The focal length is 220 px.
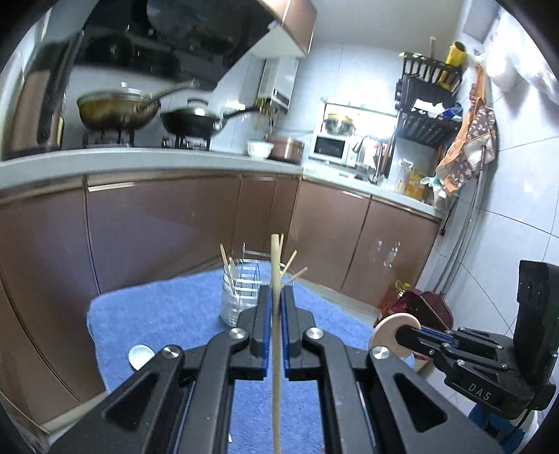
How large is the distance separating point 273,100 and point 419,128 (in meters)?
1.096

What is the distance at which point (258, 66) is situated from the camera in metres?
1.313

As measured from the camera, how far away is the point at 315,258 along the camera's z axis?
139.1 cm

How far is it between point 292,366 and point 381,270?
1310mm

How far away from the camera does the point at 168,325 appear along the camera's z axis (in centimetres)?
39.3

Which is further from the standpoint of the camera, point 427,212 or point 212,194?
point 427,212

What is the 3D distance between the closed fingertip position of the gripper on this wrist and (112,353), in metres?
0.390

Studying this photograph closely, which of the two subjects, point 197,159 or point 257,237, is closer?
point 197,159

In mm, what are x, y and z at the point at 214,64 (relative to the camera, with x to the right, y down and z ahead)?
(-332, -915, 844)

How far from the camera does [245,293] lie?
417mm

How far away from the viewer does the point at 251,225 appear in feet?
3.220

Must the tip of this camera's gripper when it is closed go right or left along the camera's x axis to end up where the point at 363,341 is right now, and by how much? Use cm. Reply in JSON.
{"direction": "right", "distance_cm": 21.8}

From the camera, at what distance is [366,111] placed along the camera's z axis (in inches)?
60.27

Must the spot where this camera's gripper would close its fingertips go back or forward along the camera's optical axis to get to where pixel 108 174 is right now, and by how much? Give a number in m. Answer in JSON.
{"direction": "forward", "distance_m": 0.213}

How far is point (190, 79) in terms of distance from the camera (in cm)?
86.5

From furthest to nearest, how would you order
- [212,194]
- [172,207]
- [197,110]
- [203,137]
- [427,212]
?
[427,212] → [203,137] → [197,110] → [212,194] → [172,207]

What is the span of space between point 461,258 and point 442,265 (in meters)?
0.150

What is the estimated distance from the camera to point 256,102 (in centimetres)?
146.4

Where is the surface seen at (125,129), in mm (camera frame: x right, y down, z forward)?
(-509, -356, 523)

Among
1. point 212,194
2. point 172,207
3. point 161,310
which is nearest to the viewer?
point 161,310

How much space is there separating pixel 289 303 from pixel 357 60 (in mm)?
2185

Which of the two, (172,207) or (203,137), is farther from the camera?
(203,137)

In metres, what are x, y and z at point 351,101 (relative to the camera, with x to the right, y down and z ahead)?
(0.652, -1.174, 1.531)

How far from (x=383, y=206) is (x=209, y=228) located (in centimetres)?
94.2

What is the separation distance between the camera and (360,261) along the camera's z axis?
1251 mm

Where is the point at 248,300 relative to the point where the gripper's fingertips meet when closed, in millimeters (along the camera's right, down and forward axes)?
(-56, 95, 283)

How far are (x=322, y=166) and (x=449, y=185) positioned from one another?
118.2cm
